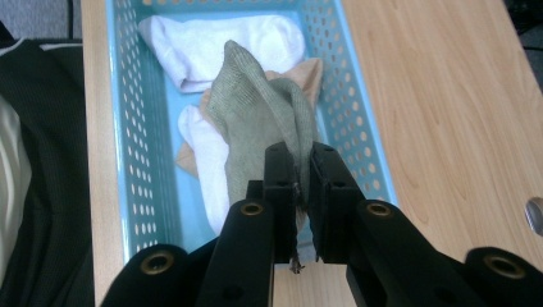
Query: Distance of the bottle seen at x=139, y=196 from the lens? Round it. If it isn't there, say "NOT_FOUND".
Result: NOT_FOUND
Query: is the light blue perforated basket seen at x=128, y=160 behind the point at x=300, y=53 depth-wise
True or false? If it isn't there, say "NOT_FOUND".
Result: false
